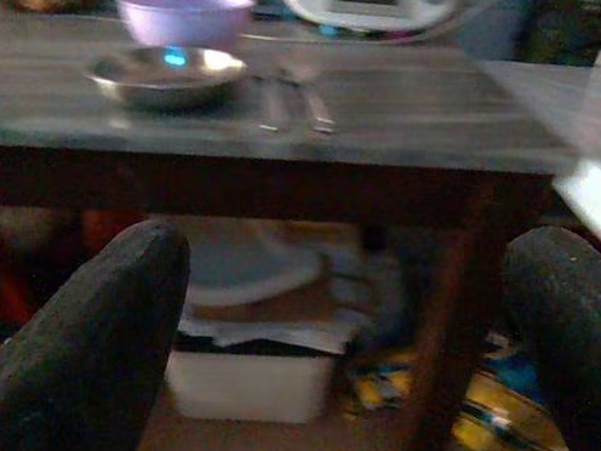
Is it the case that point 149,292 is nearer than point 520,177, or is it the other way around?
point 149,292

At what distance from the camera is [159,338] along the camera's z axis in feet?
0.278

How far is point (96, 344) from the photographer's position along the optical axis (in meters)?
0.066

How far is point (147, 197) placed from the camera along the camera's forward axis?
1.313 ft

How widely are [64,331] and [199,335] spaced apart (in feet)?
2.552

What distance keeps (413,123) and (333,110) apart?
7.2 cm

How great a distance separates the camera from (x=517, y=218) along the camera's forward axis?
40.8cm

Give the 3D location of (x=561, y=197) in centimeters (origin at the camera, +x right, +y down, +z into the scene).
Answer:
(21.4, -2.4, 39.6)

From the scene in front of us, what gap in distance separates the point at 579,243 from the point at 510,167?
1.029 feet

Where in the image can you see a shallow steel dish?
(165, 75)

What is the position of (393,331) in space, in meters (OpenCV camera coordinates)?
(0.170, 0.194, 0.901)

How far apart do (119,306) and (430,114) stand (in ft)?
1.393

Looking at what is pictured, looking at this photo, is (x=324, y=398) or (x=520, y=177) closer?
(x=520, y=177)

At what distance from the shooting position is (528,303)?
0.089m

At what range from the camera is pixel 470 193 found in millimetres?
390

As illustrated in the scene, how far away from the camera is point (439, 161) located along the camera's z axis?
0.378 meters

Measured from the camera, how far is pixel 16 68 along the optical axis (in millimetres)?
490

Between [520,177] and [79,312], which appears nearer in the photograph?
[79,312]
